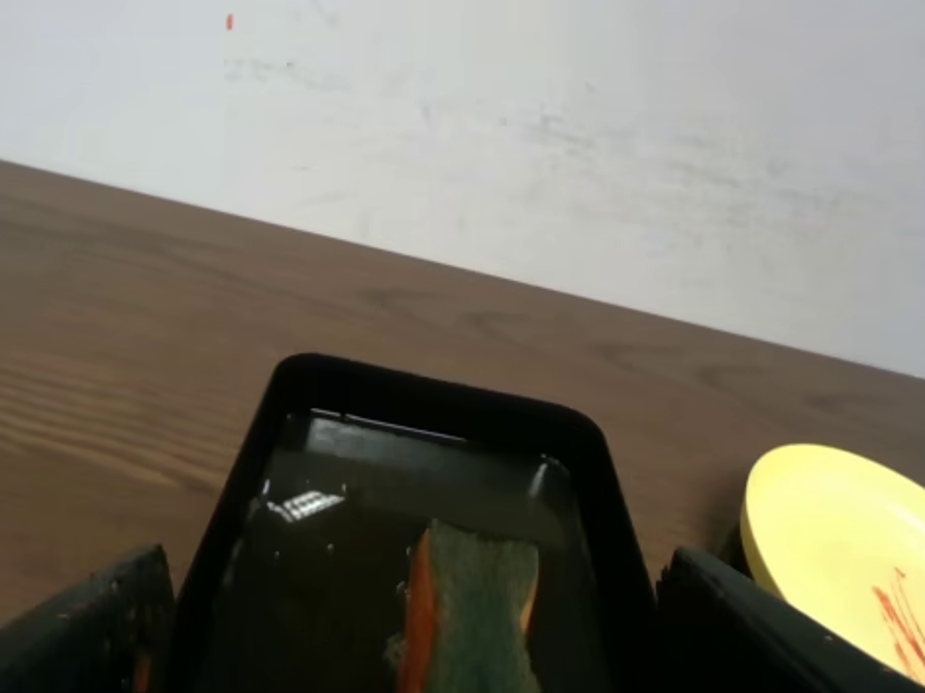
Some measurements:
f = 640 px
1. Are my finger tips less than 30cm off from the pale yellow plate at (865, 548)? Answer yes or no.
no
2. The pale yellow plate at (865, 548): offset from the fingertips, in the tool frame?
right 24.9cm, then down 18.0cm, then forward 19.8cm
